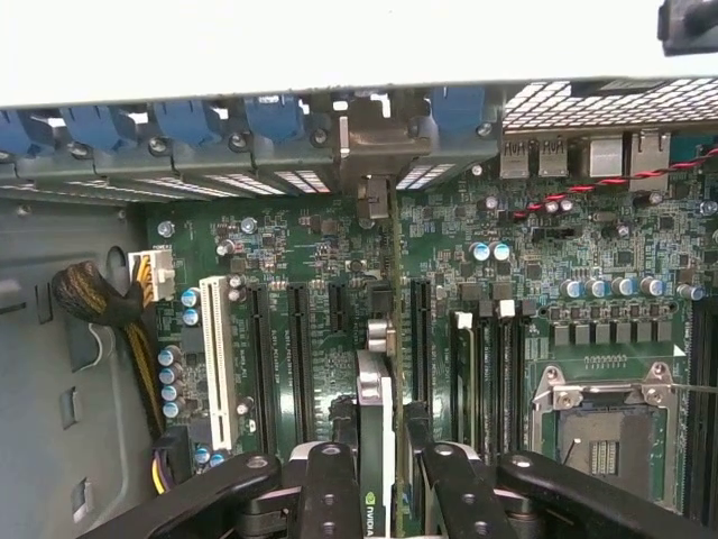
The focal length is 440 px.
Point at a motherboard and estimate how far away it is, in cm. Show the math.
Location: (546, 300)
Endpoints: (159, 328), (690, 337)
Size in pixels = √((690 - 159)² + (337 - 328)²) = 531 px
Physical size ≈ 27.1 cm
Distance = focal length × physical size / size in pixels = 440 × 27.1 / 531 = 22.5 cm
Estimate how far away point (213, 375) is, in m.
0.213
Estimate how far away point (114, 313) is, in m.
0.162
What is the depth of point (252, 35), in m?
0.067
